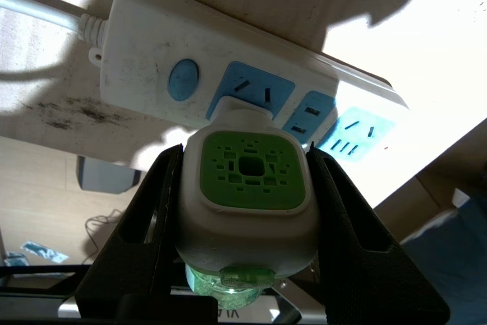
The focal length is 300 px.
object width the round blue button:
1.4 centimeters.
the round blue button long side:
2.1 centimeters.
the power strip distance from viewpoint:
13.0 centimeters.
